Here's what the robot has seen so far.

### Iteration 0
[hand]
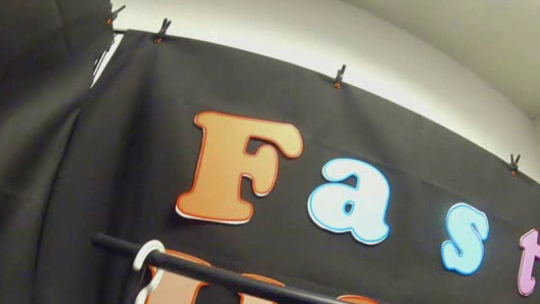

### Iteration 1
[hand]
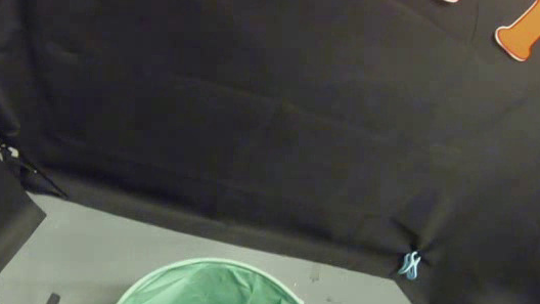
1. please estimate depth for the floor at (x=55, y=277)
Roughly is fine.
73 cm
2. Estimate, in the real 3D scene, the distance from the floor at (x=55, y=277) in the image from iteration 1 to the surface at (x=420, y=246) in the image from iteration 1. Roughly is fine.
143 cm
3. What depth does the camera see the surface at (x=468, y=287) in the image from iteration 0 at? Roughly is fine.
77 cm
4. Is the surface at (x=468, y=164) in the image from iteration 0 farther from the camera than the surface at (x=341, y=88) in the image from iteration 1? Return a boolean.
True
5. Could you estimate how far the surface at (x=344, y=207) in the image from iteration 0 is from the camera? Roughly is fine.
77 cm
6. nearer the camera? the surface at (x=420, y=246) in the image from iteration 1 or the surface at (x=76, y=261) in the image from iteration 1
The surface at (x=76, y=261) in the image from iteration 1
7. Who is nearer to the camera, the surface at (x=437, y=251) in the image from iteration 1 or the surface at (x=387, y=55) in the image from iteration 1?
The surface at (x=387, y=55) in the image from iteration 1
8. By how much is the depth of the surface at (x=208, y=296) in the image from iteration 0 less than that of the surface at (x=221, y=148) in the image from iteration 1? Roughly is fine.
21 cm
